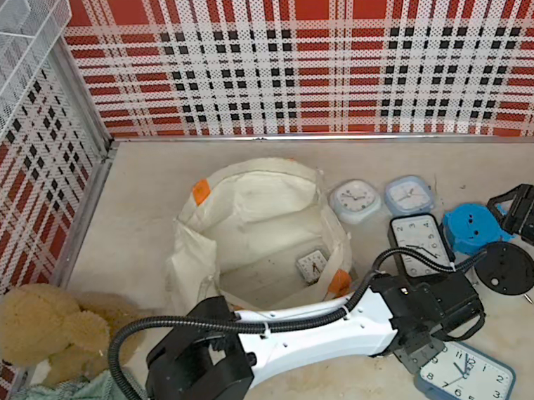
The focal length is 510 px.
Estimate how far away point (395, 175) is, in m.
1.156
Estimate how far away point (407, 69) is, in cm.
114.7
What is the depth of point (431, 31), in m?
1.065
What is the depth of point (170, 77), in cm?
114.2
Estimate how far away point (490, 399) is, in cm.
82.5
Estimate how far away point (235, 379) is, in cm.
44.5
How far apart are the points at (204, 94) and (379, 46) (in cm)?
41.3
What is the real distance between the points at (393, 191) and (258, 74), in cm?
39.7
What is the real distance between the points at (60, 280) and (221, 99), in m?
0.518
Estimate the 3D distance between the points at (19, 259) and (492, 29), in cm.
102.2
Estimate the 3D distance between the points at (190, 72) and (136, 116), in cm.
20.1
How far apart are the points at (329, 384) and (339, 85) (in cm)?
64.7
